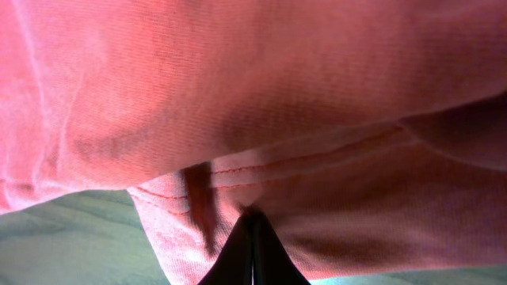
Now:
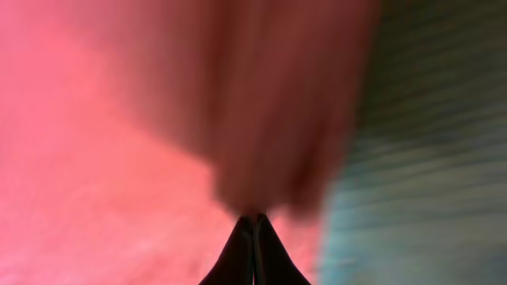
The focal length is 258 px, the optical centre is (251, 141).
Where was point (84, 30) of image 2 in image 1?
out of view
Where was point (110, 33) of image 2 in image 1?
out of view
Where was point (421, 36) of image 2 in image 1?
out of view
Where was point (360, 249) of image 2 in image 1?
out of view
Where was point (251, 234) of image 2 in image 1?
on the gripper
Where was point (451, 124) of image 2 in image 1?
out of view
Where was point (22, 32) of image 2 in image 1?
out of view
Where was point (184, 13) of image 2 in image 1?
out of view
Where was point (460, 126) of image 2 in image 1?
out of view
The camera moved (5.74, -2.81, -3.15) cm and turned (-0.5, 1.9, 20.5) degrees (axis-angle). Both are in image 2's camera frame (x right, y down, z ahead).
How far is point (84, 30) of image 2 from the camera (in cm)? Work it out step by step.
In image 1: out of view, so can't triangulate
Depth by eye: about 8.8 cm
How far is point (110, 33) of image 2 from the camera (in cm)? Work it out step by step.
In image 1: out of view, so can't triangulate
Depth by eye: about 8.8 cm
